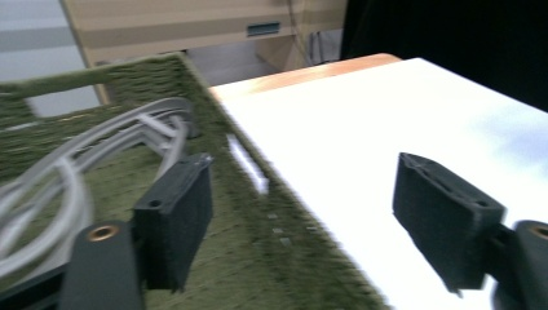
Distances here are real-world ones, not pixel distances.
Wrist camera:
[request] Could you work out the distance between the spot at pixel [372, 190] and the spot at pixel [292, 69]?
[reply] 1667 millimeters
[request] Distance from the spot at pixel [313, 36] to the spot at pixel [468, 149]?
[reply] 1549 millimeters
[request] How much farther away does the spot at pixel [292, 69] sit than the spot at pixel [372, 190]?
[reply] 1545 millimeters
